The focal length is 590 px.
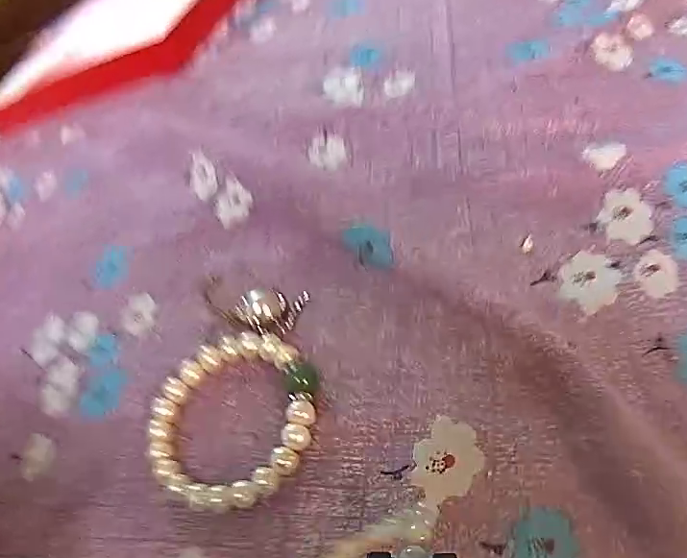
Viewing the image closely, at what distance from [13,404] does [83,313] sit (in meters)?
0.058

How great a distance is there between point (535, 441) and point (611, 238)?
8.7 centimetres

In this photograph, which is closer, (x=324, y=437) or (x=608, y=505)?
(x=608, y=505)

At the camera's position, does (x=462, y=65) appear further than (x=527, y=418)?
Yes

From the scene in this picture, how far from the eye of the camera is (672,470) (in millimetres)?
146

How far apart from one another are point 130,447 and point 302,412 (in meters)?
0.078

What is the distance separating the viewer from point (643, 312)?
0.182 m

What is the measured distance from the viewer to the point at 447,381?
0.190 metres

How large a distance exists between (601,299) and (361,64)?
0.702ft

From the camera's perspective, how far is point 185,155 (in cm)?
33.4

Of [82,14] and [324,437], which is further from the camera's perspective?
[82,14]

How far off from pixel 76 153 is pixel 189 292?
215mm

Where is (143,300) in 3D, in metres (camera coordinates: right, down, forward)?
(-0.094, 0.007, 0.267)

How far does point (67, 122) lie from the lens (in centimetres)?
44.5

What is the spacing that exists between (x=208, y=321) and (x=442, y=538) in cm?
13.5

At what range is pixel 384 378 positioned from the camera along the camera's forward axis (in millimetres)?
198

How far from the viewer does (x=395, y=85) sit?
12.26 inches

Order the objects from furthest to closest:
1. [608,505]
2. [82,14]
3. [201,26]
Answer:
[82,14], [201,26], [608,505]

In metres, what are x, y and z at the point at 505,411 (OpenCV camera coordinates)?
(0.051, 0.041, 0.176)

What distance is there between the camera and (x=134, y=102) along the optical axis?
41.3cm

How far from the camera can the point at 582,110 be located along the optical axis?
257 millimetres

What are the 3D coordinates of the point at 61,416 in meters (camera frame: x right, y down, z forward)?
(-0.129, 0.055, 0.241)

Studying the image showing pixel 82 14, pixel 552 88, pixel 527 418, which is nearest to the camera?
pixel 527 418
